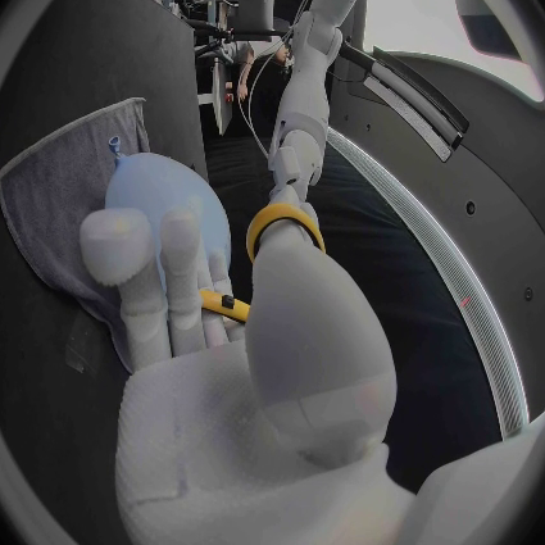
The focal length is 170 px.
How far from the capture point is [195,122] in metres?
0.521

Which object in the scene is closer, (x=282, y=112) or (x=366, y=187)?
(x=282, y=112)

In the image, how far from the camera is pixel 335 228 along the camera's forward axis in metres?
1.250

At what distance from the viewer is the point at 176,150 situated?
0.391 m

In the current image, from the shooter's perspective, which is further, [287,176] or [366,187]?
[366,187]

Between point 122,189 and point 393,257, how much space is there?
57.42 inches

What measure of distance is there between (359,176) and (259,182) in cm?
129.0

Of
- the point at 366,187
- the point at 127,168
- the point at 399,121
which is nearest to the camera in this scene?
the point at 127,168

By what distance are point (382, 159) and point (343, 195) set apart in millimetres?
648

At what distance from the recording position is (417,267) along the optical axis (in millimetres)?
1075

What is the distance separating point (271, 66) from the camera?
178.2 cm

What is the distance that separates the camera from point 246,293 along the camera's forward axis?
34.86 inches

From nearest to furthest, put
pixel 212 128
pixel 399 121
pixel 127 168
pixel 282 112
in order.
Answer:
pixel 127 168 → pixel 282 112 → pixel 399 121 → pixel 212 128

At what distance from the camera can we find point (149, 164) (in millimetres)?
147

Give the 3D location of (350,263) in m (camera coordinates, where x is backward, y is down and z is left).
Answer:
(-1.069, -0.043, -0.513)

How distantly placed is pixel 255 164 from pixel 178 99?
1.512 metres

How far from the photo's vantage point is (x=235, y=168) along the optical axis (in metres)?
1.694

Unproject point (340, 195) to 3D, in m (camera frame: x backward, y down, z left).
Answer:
(-1.533, -0.588, -0.662)

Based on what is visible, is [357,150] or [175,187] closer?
[175,187]

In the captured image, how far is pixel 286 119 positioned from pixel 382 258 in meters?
1.140

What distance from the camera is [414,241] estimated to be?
123.8 centimetres

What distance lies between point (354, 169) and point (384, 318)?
1745 mm

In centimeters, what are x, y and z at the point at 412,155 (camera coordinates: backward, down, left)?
(-113.3, -82.7, -129.1)
